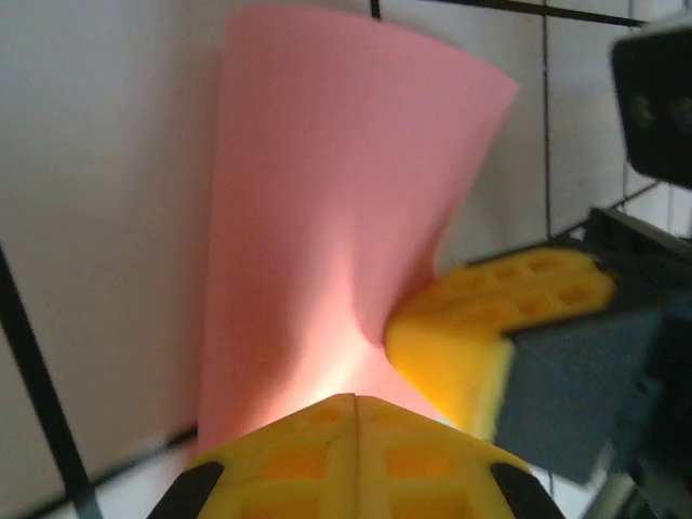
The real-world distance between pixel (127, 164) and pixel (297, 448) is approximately 6 centimeters.
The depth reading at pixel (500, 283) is 13 centimeters.
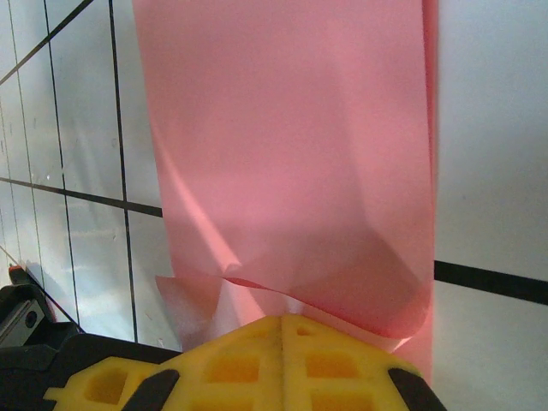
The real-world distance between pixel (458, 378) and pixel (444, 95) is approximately 5 centimeters.
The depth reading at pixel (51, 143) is 24 centimeters.
